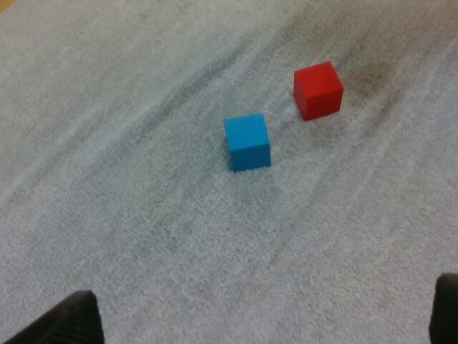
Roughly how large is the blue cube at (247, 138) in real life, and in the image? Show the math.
True span ≈ 5.0 cm
Edge pixels: (244, 116), (252, 169)
Apparent span = √((252 − 244)² + (169 − 116)²) = 54 px
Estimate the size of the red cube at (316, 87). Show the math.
True span ≈ 4.8 cm
Edge pixels: (310, 66), (325, 115)
Apparent span = √((325 − 310)² + (115 − 66)²) = 51 px
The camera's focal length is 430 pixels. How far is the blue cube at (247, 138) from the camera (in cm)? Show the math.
Distance = focal length × true span ÷ apparent span = 430 × 5.0 ÷ 54 = 39.8 cm
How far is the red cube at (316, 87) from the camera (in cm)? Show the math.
Distance = focal length × true span ÷ apparent span = 430 × 4.8 ÷ 51 = 40.5 cm
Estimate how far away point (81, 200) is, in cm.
42.1
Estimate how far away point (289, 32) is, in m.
0.479
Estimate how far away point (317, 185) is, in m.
0.394
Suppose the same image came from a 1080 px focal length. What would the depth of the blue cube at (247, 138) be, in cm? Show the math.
Distance = focal length × true span ÷ apparent span = 1080 × 5.0 ÷ 54 = 100.0 cm
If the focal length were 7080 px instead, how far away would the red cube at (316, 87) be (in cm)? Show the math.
Distance = focal length × true span ÷ apparent span = 7080 × 4.8 ÷ 51 = 666.4 cm
